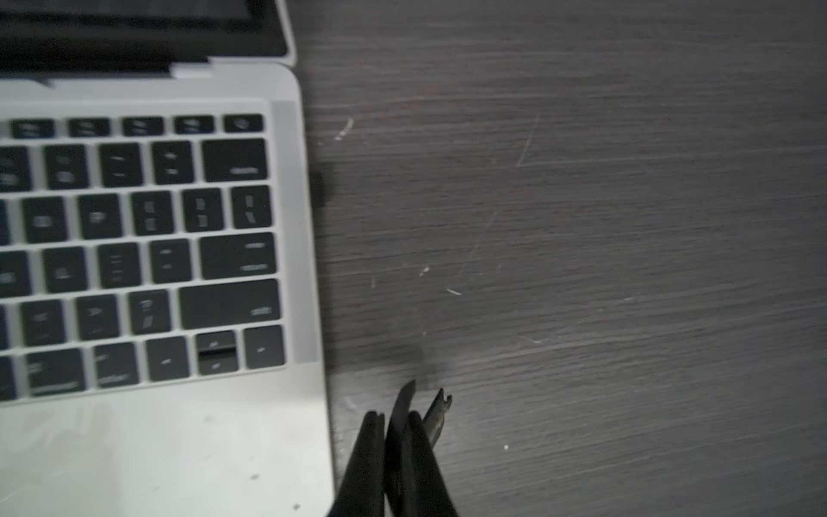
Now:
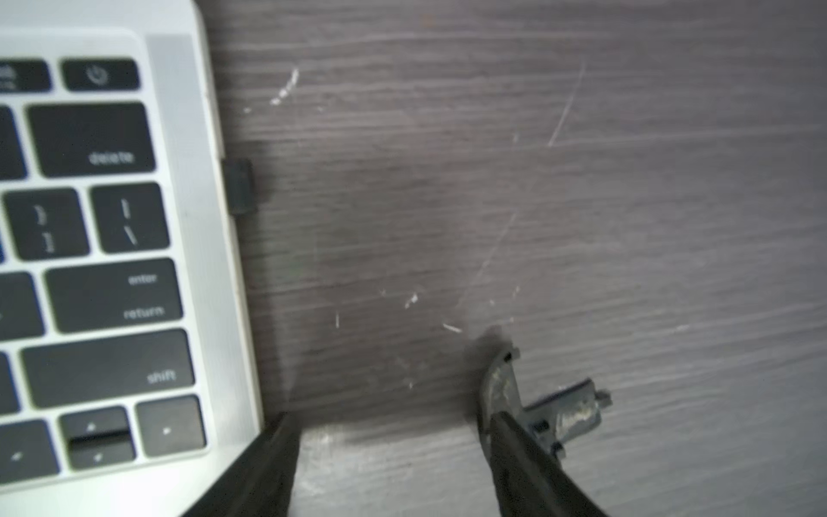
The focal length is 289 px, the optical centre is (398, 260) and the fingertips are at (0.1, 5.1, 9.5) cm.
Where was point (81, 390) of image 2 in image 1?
[210, 318]
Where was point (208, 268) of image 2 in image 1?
[295, 240]
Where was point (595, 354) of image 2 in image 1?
[562, 317]
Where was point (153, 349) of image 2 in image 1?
[257, 292]
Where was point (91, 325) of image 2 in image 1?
[221, 275]
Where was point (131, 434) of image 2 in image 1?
[236, 351]
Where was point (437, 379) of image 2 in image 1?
[443, 329]
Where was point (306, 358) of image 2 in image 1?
[351, 309]
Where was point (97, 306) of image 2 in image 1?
[226, 262]
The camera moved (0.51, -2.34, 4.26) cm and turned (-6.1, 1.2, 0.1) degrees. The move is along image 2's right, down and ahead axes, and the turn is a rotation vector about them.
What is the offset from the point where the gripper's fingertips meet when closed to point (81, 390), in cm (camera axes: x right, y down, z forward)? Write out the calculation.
Same point in image 1: (210, 318)
Lens distortion: small
Without the rotation = (210, 318) rotated by (6.1, -1.2, -0.1) degrees = (204, 287)
Shift in x = 204 - 81 = 123 px
Pixels from centre = 204 - 398 = -194 px
Depth = (focal length * move right - pixels from centre * move ahead) / shift = (289 * 0.51 - (-194) * 4.26) / 123 = (147.39 - (-826.44)) / 123 = 973.83 / 123 = 7.9 cm
Right of the camera ≈ -8.7 cm
Down from the camera ≈ 3.3 cm
From the fingertips = (right, down, depth) - fingertips = (-8.7, 3.3, 7.9) - (0.1, 5.1, 9.5) = (-8.8, -1.8, -1.6) cm
Between the fingers? no
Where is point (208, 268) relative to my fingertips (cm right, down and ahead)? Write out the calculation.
Same point in image 1: (295, 240)
Lens distortion: small
Without the rotation = (295, 240) rotated by (6.1, -1.2, -0.1) degrees = (287, 209)
Shift in x = 287 - 208 = 79 px
Pixels from centre = 287 - 398 = -111 px
Depth = (focal length * move right - pixels from centre * move ahead) / shift = (289 * 0.51 - (-111) * 4.26) / 79 = (147.39 - (-472.86)) / 79 = 620.25 / 79 = 7.9 cm
Right of the camera = (x - centre x) * depth / focal length = (208 - 398) * 7.9 / 289 = -5.2 cm
Down from the camera = (y - centre y) * depth / focal length = (268 - 260) * 7.9 / 289 = 0.2 cm
From the fingertips = (right, down, depth) - fingertips = (-5.2, 0.2, 7.9) - (0.1, 5.1, 9.5) = (-5.3, -4.9, -1.6) cm
Between the fingers? no
